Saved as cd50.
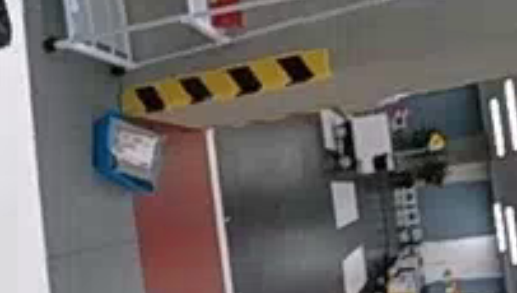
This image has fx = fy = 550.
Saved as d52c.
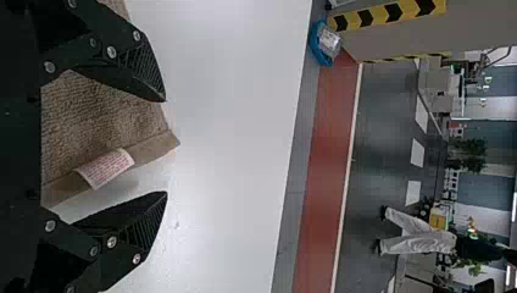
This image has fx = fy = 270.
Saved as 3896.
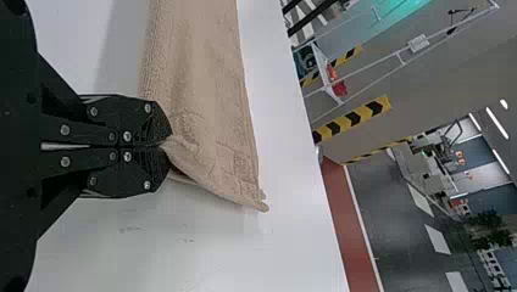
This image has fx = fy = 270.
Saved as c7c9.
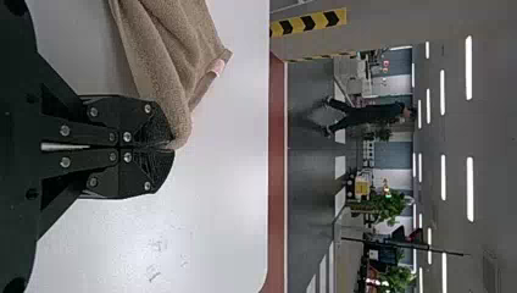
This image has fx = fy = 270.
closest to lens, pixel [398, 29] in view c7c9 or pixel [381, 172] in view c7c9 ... Pixel [398, 29] in view c7c9.
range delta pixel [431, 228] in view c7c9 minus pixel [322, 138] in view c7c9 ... 3.75 meters.
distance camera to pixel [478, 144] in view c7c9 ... 4.82 meters.
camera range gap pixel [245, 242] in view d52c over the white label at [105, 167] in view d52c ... 0.12 meters.
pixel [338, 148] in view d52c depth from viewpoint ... 2.56 meters.
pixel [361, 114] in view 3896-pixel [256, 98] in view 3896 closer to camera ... Pixel [256, 98] in view 3896.
